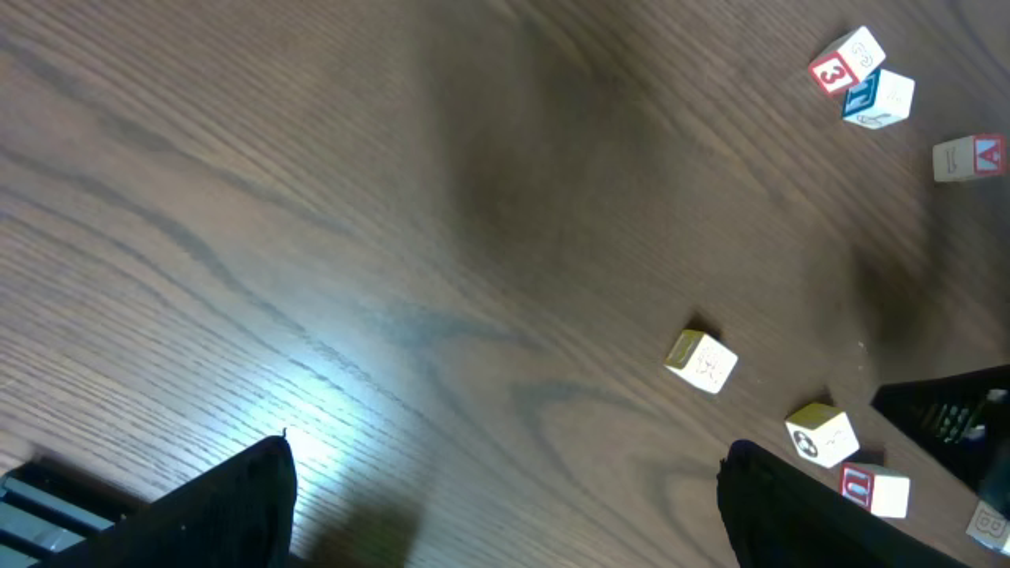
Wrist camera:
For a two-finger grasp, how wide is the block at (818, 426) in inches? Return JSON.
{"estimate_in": 1.5}
